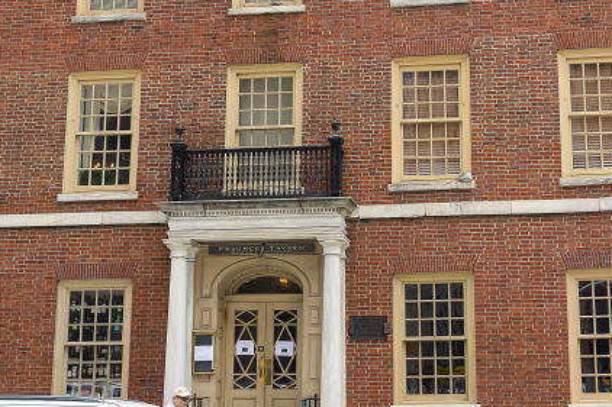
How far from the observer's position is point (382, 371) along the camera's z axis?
17841 mm

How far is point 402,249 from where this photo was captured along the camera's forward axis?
17995 millimetres

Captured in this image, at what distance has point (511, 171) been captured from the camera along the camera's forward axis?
17.8 meters

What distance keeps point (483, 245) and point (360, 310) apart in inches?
90.2

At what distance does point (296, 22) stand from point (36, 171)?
17.4 feet

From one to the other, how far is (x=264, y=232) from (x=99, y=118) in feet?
13.7

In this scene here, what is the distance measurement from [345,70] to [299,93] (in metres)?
0.91

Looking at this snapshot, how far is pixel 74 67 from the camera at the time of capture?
781 inches

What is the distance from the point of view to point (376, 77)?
61.0ft

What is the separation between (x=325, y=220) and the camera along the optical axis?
17.5 m

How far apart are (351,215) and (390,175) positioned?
3.12 ft

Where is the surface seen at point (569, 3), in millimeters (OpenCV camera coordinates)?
(4453, -3382, 18033)

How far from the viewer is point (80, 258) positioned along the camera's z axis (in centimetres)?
1922

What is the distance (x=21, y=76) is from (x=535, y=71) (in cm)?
922

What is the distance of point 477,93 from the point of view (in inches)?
715

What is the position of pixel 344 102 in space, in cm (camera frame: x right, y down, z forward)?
(66, -175, 1868)

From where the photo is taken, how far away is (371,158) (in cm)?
1840

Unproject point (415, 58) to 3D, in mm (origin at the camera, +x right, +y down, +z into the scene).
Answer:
(1877, -2485, 18504)
